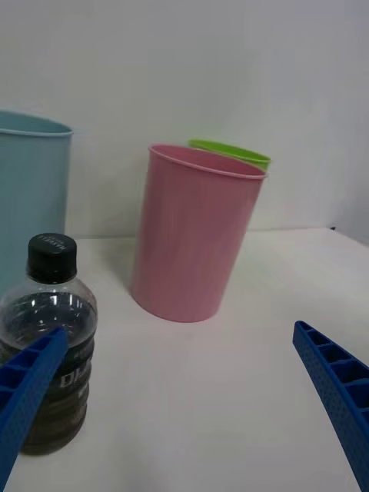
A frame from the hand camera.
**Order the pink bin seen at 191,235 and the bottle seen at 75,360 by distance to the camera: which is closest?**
The bottle.

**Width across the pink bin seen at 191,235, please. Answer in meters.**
0.144 meters.

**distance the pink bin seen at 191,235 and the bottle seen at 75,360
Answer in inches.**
8.1 inches.

